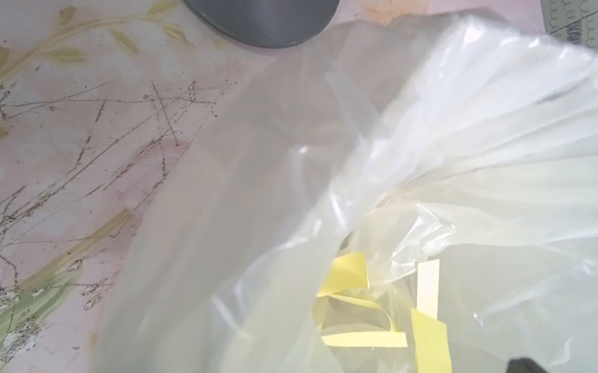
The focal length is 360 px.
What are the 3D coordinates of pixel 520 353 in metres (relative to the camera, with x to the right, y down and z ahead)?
(0.129, 0.091, 0.199)

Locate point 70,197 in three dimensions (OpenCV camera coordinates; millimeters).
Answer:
(-176, 7, 304)

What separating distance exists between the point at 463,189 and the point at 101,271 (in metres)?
0.279

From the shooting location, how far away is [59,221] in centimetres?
30.0

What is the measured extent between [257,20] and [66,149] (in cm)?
19.6

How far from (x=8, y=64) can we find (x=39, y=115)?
1.58 inches

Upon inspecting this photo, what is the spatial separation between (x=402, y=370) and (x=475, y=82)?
185 millimetres

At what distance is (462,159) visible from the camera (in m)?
0.164

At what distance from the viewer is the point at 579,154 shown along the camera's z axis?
0.146 m

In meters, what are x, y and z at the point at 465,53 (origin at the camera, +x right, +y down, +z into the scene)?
(0.045, -0.033, 0.092)

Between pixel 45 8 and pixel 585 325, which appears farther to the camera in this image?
pixel 45 8

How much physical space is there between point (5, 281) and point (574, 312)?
371mm

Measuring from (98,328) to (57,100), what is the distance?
17.2 centimetres

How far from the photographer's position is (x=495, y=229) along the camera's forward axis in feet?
0.634

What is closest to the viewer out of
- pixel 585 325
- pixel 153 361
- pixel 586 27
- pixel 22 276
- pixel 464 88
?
pixel 153 361

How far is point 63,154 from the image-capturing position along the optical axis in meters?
0.305

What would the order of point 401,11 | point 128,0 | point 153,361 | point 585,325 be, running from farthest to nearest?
point 401,11
point 128,0
point 585,325
point 153,361

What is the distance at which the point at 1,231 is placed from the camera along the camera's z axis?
28.7 cm

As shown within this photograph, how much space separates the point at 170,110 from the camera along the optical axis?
0.335 meters

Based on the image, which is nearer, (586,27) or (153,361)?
(153,361)

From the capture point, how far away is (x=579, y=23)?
61.7 cm

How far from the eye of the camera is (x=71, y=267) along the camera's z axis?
0.300 metres

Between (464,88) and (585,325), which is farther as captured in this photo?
(585,325)
